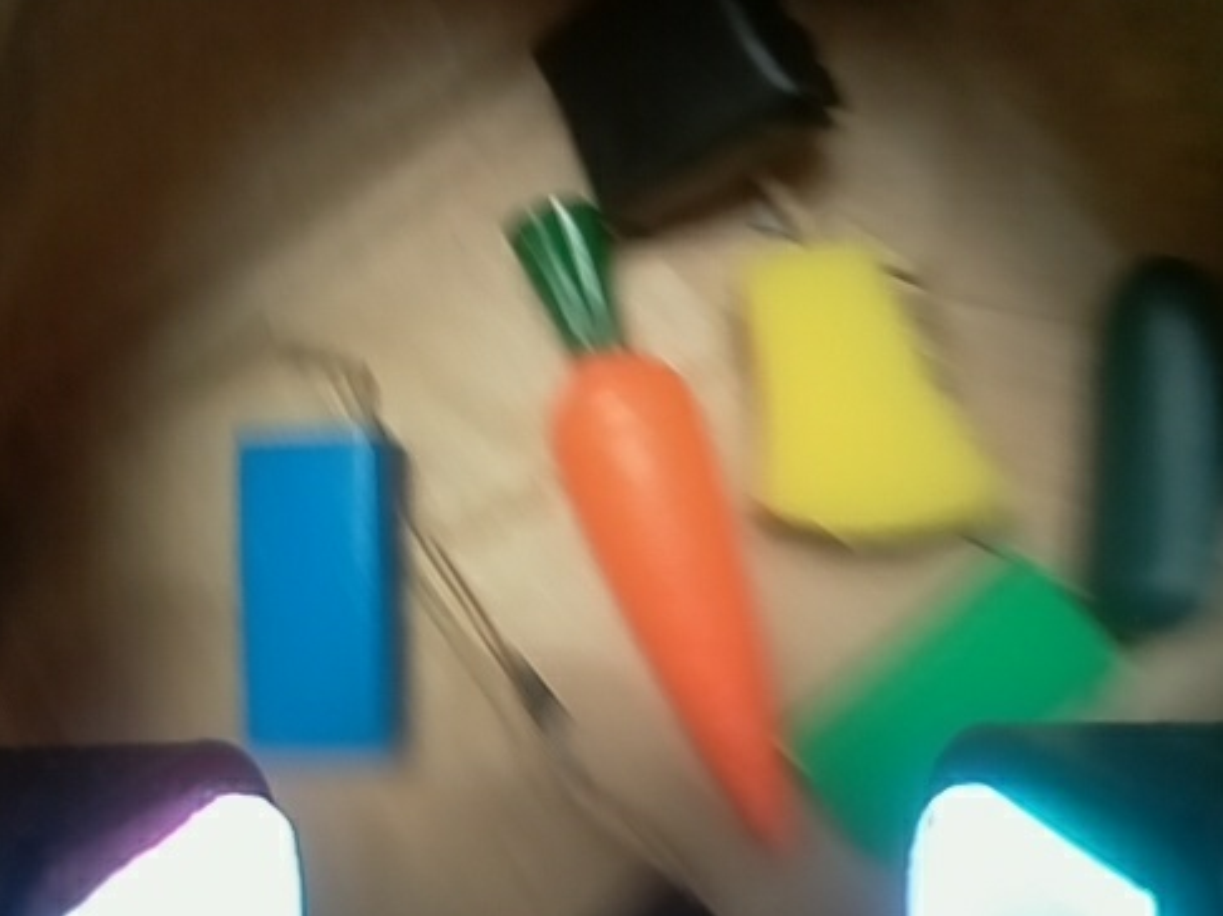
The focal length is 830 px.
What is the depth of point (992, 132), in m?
0.171
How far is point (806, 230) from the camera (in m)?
0.175
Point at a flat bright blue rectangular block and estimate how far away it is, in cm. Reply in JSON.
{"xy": [325, 590], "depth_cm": 15.6}
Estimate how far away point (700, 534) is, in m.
0.157
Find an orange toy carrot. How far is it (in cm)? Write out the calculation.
Location: (668, 567)
Opposite edges: (543, 206), (775, 844)
Size in pixels = sqrt((775 - 543)^2 + (844 - 206)^2) = 679 px
Real size ≈ 13.0 cm
Depth = focal length * real size / size in pixels = 830 * 13.0 / 679 = 15.9 cm
